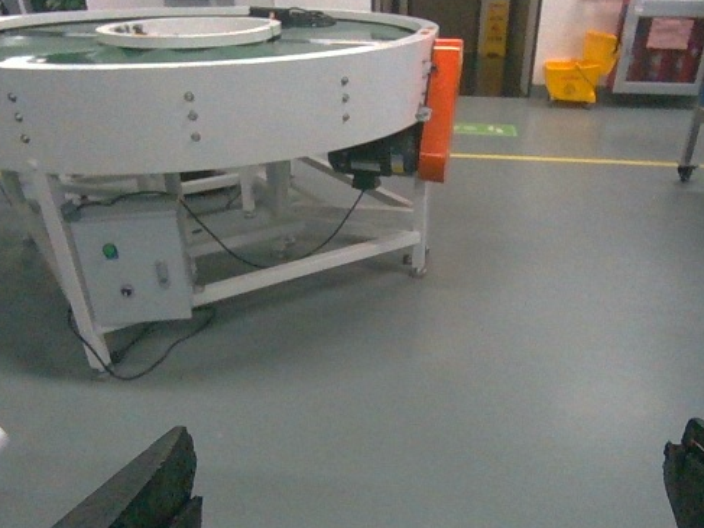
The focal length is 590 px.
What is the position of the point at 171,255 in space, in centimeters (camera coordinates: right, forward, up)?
(-47.7, 158.5, 2.1)

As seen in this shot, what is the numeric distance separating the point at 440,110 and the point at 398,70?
239 millimetres

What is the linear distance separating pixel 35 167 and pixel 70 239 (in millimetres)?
196

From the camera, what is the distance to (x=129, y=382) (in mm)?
1694

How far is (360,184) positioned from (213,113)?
2.303ft

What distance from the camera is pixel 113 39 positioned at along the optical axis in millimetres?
1857

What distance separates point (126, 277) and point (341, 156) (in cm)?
76.7

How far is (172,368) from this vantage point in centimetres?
175.1

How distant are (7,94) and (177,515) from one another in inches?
59.37

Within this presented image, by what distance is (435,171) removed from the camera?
1.85m

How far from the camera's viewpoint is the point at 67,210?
5.013ft

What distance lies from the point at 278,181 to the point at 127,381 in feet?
3.06

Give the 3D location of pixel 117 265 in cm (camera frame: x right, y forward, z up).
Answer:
(-61.1, 156.9, -0.6)

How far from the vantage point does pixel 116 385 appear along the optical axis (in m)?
1.69

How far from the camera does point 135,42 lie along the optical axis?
1834mm

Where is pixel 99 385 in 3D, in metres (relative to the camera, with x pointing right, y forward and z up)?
(-0.722, 1.692, -0.349)

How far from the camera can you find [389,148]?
1880mm

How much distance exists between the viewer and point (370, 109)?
1.60 metres
